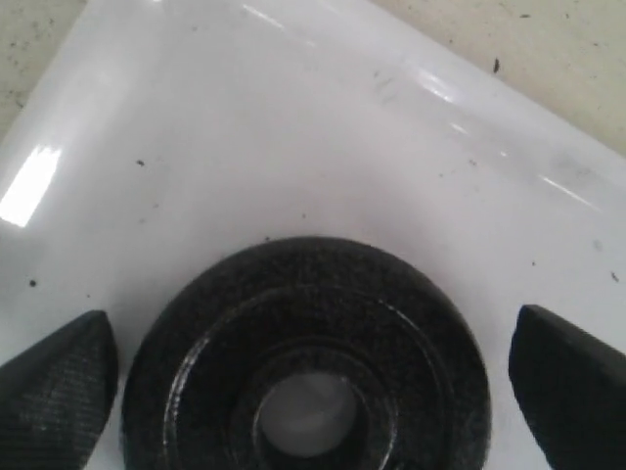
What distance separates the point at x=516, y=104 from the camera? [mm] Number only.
130
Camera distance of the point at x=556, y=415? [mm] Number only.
102
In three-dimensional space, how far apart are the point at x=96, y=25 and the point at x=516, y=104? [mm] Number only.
108
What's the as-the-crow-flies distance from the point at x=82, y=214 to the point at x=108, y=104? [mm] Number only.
28
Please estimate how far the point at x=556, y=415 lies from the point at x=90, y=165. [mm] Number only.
120
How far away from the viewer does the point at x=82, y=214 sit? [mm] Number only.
120
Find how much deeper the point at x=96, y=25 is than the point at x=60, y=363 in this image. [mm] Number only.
20
